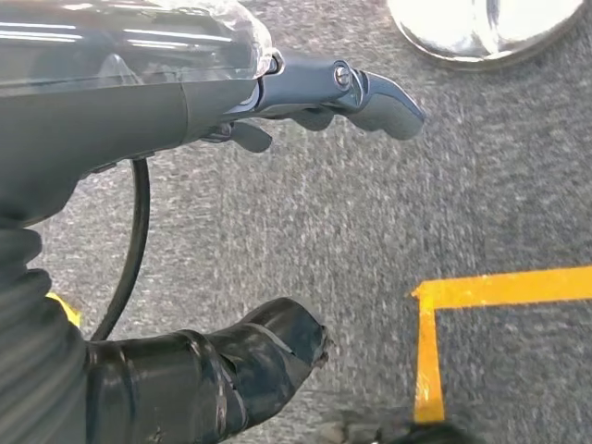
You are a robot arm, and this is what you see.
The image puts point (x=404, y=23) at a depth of 28 inches.
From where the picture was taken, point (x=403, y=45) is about 28 inches away.
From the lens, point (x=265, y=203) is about 30 inches away.
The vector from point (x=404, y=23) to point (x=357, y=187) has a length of 12 inches.
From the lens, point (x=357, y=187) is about 27 inches away.
